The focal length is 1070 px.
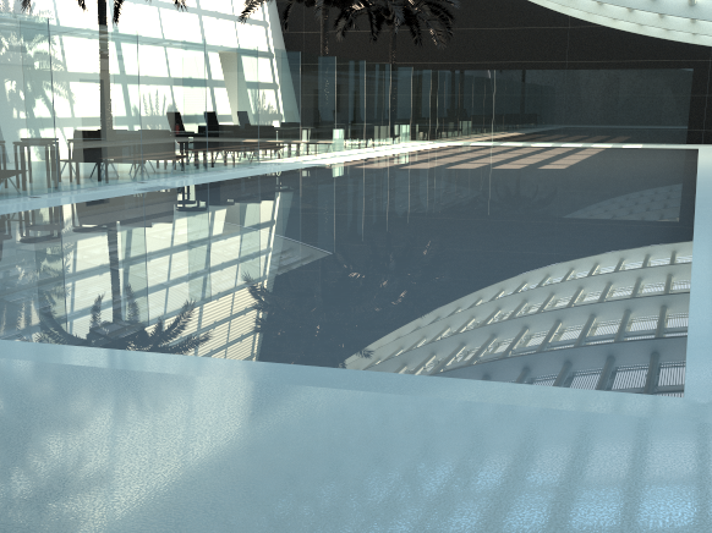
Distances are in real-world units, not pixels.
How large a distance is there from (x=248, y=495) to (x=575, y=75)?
3869 cm

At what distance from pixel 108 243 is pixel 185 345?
5.07 metres

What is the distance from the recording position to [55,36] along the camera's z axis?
56.0 feet

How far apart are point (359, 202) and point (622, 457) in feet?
40.1

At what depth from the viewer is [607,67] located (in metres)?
41.6

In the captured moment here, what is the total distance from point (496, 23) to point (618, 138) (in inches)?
260

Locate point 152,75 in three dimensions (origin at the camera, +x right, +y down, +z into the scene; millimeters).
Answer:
(-3766, -3488, 20154)

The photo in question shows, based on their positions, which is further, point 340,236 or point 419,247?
point 340,236

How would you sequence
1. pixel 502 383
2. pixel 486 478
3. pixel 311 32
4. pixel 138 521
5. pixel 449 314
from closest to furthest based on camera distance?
pixel 138 521 → pixel 486 478 → pixel 502 383 → pixel 449 314 → pixel 311 32

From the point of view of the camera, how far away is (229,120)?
77.3 feet

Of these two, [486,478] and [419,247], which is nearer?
[486,478]

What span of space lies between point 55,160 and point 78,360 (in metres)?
11.9

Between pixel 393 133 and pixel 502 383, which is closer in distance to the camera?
pixel 502 383

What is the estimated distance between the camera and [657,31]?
40478 millimetres

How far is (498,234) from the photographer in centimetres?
1237

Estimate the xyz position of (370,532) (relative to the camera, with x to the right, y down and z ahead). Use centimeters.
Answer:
(5, 88, 346)

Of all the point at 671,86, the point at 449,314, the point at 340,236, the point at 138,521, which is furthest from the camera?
the point at 671,86

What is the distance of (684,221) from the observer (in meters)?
13.8

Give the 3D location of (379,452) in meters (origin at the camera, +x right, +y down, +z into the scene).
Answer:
(0.10, 0.76, 4.29)

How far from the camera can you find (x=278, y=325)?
706 cm

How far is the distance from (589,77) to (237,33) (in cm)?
1301

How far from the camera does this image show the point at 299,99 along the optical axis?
90.8 ft

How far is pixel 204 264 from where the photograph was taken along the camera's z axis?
32.1ft
